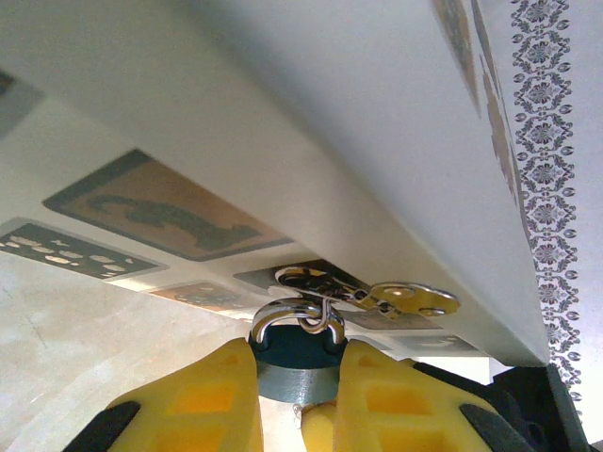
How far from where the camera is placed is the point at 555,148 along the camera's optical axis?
534 millimetres

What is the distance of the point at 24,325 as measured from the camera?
104 millimetres

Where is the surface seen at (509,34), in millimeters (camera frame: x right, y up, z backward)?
(329, 299, -563)

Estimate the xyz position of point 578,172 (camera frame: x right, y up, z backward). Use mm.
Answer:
(402, 80, -519)

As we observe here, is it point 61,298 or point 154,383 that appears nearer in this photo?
point 154,383

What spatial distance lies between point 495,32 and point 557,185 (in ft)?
0.847

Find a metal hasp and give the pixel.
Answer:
(407, 299)

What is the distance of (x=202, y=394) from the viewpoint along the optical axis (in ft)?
0.237

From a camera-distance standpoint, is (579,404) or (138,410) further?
(579,404)

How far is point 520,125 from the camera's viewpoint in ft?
1.840

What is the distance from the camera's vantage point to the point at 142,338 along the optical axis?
0.430 feet

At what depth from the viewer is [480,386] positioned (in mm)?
130

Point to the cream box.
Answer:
[377,113]

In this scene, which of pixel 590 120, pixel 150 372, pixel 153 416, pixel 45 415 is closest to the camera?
pixel 153 416

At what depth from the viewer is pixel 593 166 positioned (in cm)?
50.9

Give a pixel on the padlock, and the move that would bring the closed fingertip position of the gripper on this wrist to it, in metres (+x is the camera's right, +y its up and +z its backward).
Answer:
(297, 357), offset (0.000, 0.004, 0.005)

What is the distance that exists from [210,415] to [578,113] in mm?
645

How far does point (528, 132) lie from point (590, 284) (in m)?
0.237

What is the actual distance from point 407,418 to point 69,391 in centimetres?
10.4

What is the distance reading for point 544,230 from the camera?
54.8 centimetres
